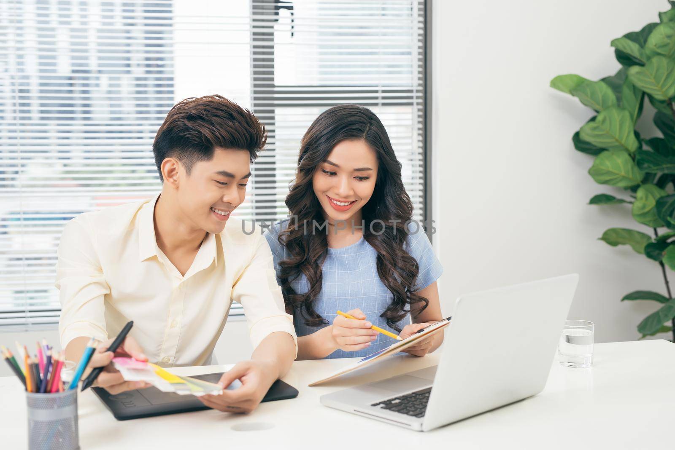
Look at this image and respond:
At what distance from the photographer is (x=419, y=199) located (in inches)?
122

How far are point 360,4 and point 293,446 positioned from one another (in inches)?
99.9

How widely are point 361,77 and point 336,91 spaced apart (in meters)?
0.14

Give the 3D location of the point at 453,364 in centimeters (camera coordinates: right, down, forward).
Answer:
(19, 23, 99)

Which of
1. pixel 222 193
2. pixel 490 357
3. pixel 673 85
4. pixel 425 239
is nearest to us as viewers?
pixel 490 357

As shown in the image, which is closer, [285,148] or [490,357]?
[490,357]

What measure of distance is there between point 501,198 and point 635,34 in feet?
3.13

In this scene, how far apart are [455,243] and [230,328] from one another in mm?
1183

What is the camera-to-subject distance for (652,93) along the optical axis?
8.66ft

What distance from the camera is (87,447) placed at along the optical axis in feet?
3.17

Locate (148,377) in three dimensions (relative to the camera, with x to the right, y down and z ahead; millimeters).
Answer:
(-304, 245, 976)

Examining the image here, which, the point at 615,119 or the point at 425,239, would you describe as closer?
the point at 425,239

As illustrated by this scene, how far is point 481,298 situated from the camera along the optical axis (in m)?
0.98

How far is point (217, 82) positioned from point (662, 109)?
82.0 inches

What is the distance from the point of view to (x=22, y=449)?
98cm

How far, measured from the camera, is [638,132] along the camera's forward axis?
2.85 m

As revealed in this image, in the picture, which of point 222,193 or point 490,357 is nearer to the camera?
point 490,357

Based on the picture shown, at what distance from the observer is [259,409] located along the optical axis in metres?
1.15

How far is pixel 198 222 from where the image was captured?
1550mm

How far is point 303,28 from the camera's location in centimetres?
302

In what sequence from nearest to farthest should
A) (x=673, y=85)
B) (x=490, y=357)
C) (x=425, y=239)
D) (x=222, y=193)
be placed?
(x=490, y=357), (x=222, y=193), (x=425, y=239), (x=673, y=85)

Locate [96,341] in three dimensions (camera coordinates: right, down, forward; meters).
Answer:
(-0.38, 0.18, 0.95)

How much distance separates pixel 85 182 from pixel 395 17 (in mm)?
1723
